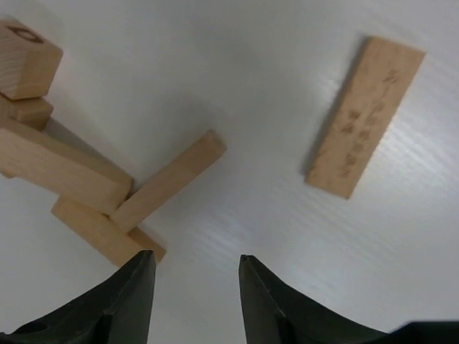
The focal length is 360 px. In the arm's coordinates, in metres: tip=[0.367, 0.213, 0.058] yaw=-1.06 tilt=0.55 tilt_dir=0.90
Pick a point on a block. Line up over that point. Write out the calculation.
Block: pixel (388, 67)
Going straight down, the gripper lands at: (222, 204)
Error right in the image ≈ 0.077 m
Error up in the image ≈ 0.076 m
Image right, in the arm's axes = (cos(yaw), sin(yaw)) = (cos(-1.06), sin(-1.06)) = (0.489, -0.872)
Image up, in the arm's axes = (-sin(yaw), cos(yaw)) = (0.872, 0.489)
Move = error right × image right + error up × image up = 0.077 × (0.489, -0.872) + 0.076 × (0.872, 0.489) = (0.104, -0.030) m
New position = tip + move = (0.367, 0.213) + (0.104, -0.030) = (0.471, 0.183) m
Length of the move = √(0.104² + (-0.030)²) = 0.108 m
Lined up already (within 0.02 m)? 0.108 ≥ 0.02, so no
